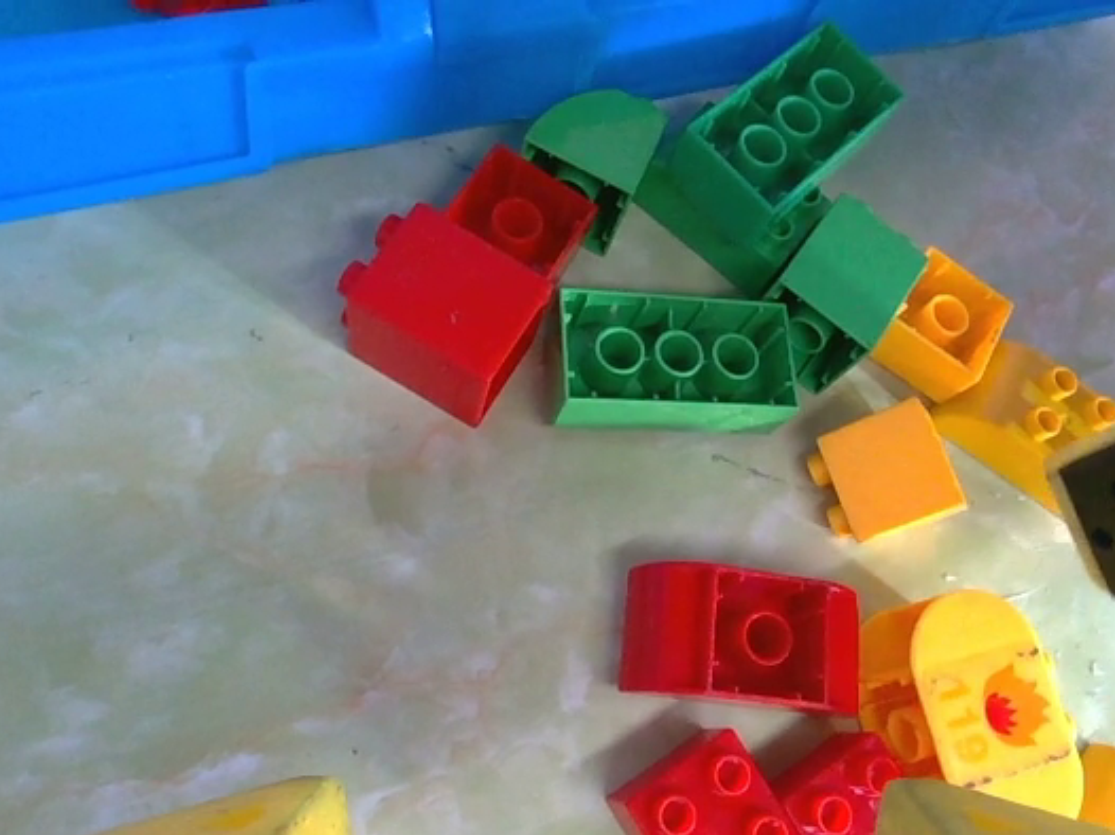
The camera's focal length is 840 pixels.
Tap the green brick near x=764, y=147 on its right side, camera view. Does the green brick near x=764, y=147 end up closer or farther, relative to the green lego near x=594, y=143?
(A) closer (B) farther
Answer: (A)
If the arm was aimed at the green brick near x=764, y=147 but stopped at the green lego near x=594, y=143, on which side of its target did it miss, left or right?
(A) left (B) right
Answer: (A)
